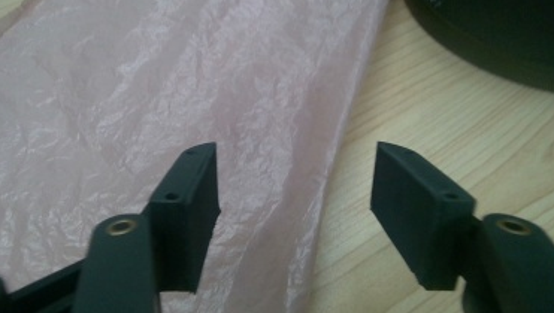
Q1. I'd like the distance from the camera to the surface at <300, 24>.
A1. From where the picture was taken, the surface at <300, 24> is about 0.207 meters away.

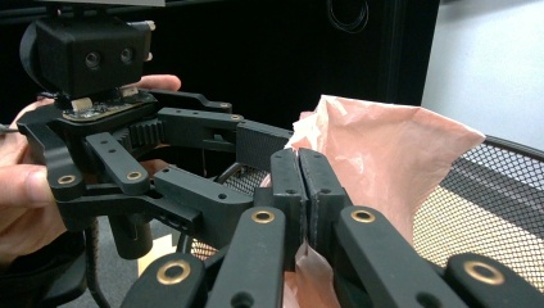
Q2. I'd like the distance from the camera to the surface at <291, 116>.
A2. From where the picture was taken, the surface at <291, 116> is about 1.579 meters away.

